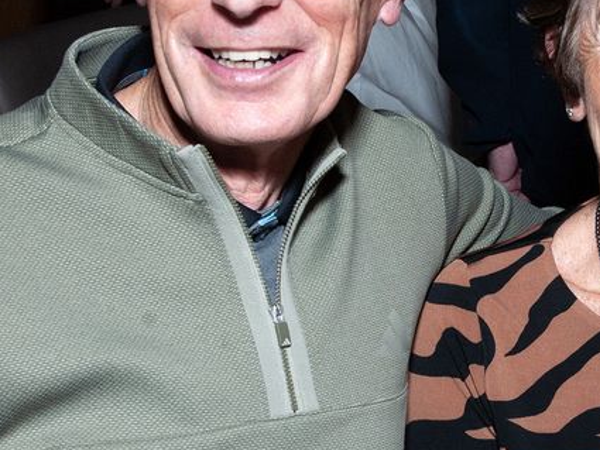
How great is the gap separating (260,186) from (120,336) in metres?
0.24

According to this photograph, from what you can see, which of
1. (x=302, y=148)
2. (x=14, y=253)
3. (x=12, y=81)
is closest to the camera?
(x=14, y=253)

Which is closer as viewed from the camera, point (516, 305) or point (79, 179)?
point (79, 179)

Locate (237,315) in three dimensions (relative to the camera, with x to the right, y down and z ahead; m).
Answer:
(-0.06, 0.08, 1.23)

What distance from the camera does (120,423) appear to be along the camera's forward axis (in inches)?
46.9

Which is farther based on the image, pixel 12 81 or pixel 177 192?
pixel 12 81

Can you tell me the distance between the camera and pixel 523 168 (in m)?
2.23

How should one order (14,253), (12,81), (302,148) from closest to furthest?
(14,253) → (302,148) → (12,81)

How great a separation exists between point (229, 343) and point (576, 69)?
498mm

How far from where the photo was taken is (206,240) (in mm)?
1226

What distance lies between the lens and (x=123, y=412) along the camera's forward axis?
1192 mm

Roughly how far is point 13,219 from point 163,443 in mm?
240

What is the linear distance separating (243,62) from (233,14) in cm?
5

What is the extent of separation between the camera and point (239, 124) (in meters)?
1.23

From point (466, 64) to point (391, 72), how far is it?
41 centimetres

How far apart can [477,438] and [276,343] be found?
320 millimetres

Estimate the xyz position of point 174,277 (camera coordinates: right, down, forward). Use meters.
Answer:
(-0.11, 0.05, 1.21)

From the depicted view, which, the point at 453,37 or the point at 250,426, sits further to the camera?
the point at 453,37

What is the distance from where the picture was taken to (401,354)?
1.39m

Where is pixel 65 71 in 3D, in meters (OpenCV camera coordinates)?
(-0.22, -0.15, 1.25)

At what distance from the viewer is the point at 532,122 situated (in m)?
2.12

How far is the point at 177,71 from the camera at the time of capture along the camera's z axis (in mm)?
1239

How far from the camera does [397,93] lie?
8.52 ft
